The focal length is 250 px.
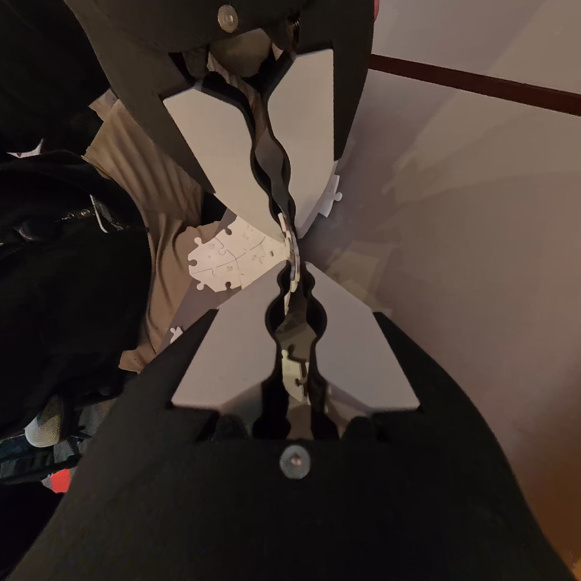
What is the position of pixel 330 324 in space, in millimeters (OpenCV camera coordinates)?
(14, 12, 89)

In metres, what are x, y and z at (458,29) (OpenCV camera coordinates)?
(0.096, -0.148, 0.140)

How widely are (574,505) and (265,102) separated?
0.638ft

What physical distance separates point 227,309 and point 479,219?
0.125 m

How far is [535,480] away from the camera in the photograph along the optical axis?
103 mm

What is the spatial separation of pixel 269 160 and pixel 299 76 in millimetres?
117

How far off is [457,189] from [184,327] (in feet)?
0.881

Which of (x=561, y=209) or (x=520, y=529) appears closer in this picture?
(x=520, y=529)

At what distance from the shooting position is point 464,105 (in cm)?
12.7

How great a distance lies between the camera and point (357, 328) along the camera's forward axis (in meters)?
0.088

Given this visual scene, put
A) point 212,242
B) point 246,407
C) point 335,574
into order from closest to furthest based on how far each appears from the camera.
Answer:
point 335,574 → point 246,407 → point 212,242

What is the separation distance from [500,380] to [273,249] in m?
0.147

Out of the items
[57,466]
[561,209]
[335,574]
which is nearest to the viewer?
[335,574]

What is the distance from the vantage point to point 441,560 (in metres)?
0.039

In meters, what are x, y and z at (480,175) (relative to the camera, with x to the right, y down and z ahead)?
(0.093, -0.056, 0.121)

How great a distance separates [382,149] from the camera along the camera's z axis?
153 mm

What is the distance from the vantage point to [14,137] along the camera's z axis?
0.270 m

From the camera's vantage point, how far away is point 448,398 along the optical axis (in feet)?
0.215

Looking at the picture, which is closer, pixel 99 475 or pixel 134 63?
pixel 99 475

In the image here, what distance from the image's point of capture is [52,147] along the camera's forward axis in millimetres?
421

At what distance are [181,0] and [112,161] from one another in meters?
0.508

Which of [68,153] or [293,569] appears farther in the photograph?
[68,153]

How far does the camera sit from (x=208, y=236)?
15.38 inches
